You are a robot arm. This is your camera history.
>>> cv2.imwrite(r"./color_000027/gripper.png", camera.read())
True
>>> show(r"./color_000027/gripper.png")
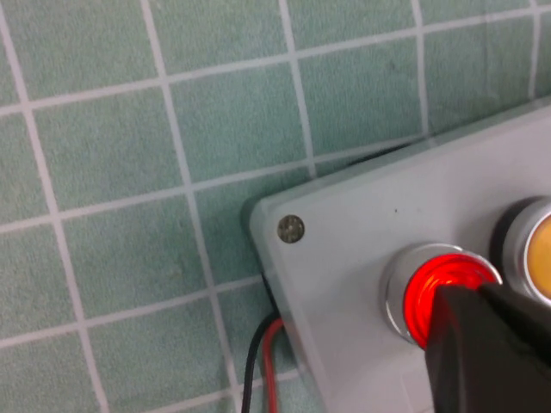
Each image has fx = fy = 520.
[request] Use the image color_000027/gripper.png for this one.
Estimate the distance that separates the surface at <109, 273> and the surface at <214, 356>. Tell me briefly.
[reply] 1.9 inches
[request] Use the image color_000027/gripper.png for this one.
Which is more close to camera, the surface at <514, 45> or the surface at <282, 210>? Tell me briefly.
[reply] The surface at <282, 210> sits closer.
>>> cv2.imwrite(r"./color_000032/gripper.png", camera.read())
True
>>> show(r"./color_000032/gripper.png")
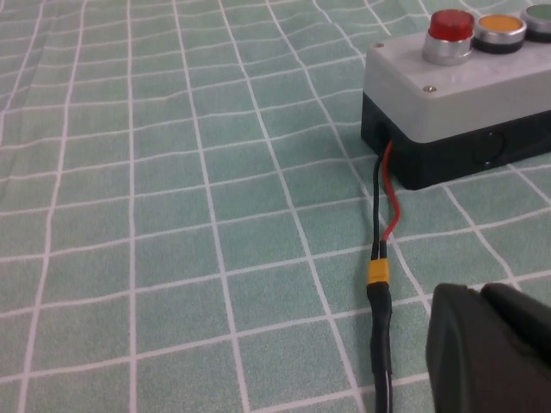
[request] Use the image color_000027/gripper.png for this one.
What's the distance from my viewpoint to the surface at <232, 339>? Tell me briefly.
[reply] Around 7.6 inches.
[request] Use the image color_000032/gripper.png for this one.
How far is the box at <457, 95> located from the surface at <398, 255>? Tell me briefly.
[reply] Estimated: 3.7 inches.
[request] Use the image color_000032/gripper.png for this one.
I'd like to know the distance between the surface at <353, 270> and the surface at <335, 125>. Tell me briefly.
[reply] 5.4 inches
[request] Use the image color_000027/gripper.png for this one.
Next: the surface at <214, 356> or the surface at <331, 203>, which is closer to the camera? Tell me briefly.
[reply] The surface at <331, 203>.
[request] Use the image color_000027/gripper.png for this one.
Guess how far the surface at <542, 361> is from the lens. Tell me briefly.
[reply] Roughly 3.3 inches.
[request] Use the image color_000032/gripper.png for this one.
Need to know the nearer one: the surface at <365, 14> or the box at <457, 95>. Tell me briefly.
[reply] Looks like the box at <457, 95>.
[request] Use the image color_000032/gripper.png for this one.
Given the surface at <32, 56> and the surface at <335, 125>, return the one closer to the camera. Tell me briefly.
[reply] The surface at <335, 125> is the nearer one.
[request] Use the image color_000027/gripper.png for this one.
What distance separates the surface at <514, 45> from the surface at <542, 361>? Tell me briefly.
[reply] They're about 6.1 inches apart.
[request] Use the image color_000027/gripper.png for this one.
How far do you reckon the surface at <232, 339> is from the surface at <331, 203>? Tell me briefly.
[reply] Close to 3.3 inches.
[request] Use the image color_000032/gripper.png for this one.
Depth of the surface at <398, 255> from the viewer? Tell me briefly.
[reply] Depth: 11.3 inches.
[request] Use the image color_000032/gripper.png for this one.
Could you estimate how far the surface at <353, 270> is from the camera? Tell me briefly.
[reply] Its depth is about 11.1 inches.
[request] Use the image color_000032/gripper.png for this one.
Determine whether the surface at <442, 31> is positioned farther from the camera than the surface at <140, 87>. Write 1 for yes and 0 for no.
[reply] 0
